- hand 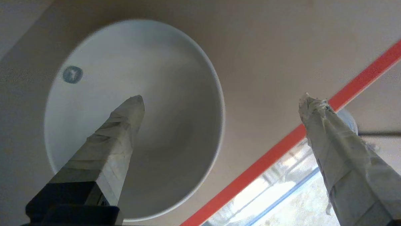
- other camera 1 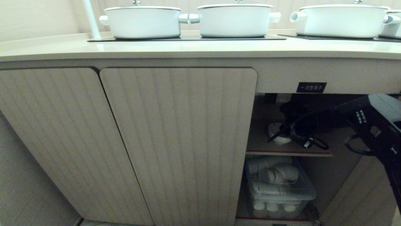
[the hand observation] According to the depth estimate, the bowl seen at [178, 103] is 16.2 centimeters from the camera.
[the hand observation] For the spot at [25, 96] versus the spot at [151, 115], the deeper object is the spot at [25, 96].
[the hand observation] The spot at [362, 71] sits 14.7 centimeters from the camera.
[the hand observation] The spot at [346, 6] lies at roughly 15.3 centimeters from the camera.
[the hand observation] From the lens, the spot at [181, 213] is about 17.5 centimeters away.
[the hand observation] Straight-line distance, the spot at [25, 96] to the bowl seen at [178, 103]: 18.5 centimeters.
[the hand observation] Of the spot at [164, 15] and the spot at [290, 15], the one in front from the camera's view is the spot at [290, 15].
